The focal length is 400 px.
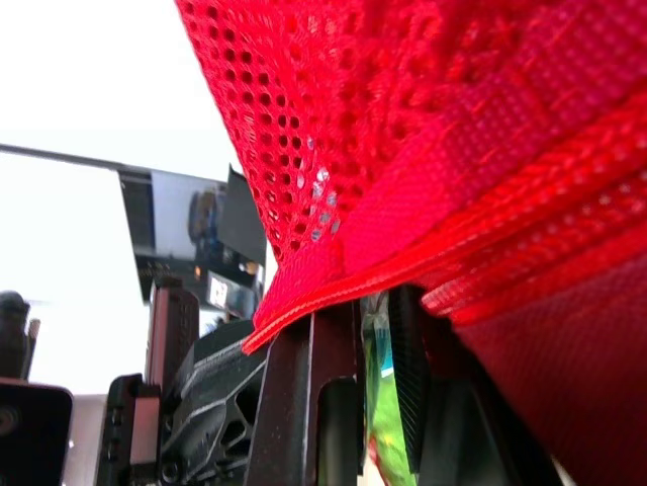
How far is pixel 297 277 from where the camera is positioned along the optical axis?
7.3 centimetres

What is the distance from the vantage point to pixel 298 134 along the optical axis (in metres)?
0.10

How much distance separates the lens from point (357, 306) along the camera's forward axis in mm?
69

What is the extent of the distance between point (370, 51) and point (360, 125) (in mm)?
14

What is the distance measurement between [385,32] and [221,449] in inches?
4.01

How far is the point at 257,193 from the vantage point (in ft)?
0.37

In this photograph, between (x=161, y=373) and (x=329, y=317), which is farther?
(x=161, y=373)

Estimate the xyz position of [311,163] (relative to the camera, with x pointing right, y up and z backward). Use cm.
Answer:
(-0.3, 1.9, -9.4)

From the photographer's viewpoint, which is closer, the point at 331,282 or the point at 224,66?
the point at 331,282

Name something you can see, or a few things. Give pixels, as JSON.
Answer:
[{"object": "green packet", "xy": [381, 404]}]

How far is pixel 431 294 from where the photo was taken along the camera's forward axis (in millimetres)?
61

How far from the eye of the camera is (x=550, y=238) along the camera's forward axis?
0.05 m

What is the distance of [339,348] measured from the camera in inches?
2.43

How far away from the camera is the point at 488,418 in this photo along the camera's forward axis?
0.06 meters

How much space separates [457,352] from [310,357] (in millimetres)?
22

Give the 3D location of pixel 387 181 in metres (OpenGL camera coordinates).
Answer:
(0.010, 0.011, -0.068)

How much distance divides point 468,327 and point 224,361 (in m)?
0.07
